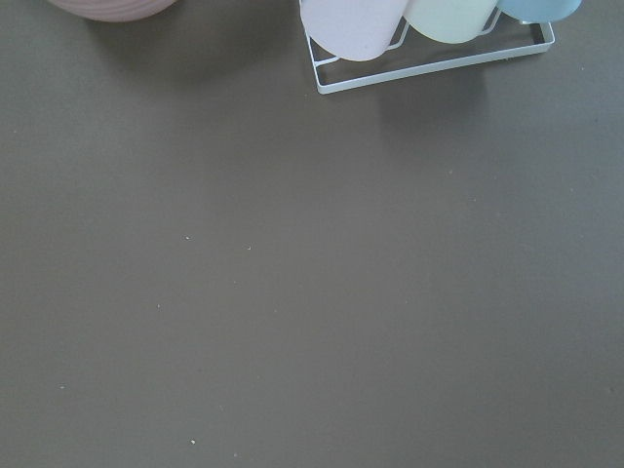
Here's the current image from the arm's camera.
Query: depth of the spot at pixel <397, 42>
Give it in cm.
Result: From the viewpoint of this photo, the spot at pixel <397, 42> is 43.8 centimeters away.
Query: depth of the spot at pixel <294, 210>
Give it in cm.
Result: From the viewpoint of this photo, the spot at pixel <294, 210> is 41.6 centimeters away.
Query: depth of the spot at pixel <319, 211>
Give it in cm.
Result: From the viewpoint of this photo, the spot at pixel <319, 211> is 41.5 centimeters away.
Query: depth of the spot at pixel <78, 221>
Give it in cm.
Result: From the viewpoint of this photo, the spot at pixel <78, 221> is 41.9 centimeters away.
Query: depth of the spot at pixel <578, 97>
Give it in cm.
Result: From the viewpoint of this photo, the spot at pixel <578, 97> is 42.6 centimeters away.
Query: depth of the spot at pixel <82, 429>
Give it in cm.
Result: From the viewpoint of this photo, the spot at pixel <82, 429> is 38.9 centimeters away.
